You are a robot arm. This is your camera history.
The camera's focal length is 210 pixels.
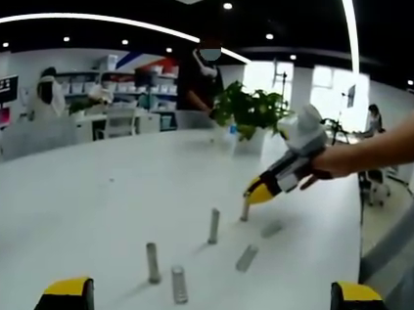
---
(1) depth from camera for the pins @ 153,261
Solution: 206 mm
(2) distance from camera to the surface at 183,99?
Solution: 1528 mm
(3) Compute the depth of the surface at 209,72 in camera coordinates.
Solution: 1469 mm
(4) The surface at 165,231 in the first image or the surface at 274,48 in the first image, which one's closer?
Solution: The surface at 165,231 in the first image
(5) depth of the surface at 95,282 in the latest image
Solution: 196 mm
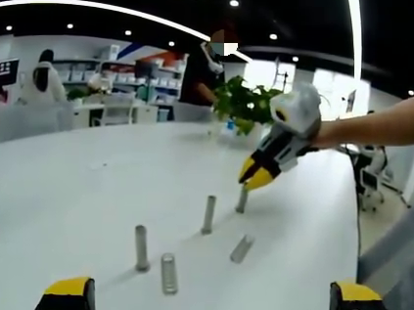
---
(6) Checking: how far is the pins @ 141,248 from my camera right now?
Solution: 193 mm
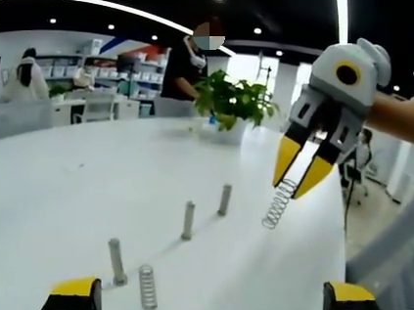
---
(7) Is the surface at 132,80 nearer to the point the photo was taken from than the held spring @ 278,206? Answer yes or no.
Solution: No
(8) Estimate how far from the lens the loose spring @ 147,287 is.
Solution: 179 mm
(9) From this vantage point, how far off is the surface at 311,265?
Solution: 242 mm
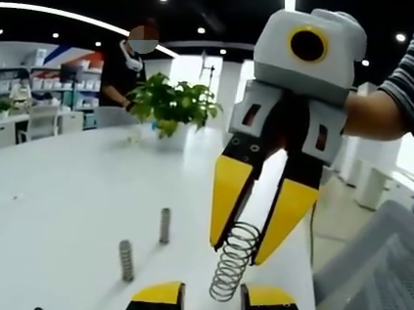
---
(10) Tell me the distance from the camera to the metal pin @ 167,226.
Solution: 286 mm
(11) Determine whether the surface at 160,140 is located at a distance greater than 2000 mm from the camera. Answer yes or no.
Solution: No
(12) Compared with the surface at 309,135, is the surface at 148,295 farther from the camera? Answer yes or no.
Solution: No
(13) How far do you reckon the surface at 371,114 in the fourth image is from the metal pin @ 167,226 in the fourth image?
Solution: 351 mm
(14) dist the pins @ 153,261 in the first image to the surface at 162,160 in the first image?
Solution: 550 mm
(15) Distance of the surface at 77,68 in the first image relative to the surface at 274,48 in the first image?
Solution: 4619 mm
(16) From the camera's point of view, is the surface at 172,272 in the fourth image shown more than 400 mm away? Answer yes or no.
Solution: No
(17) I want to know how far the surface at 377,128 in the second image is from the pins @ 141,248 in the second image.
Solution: 413 mm
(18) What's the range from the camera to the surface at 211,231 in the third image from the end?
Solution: 297 mm
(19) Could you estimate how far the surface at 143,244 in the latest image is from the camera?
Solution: 276 mm
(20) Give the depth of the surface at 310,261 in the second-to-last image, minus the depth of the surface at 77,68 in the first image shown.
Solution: -3505 mm
